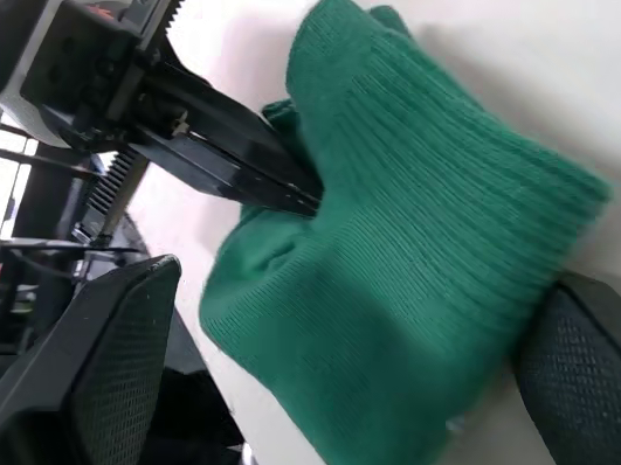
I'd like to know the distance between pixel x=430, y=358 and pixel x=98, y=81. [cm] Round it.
13
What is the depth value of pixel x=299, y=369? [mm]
112
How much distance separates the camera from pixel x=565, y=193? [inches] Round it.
3
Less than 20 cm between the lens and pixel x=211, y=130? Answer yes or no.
yes
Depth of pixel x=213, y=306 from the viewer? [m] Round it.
0.14
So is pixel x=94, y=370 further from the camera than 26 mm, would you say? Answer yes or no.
yes
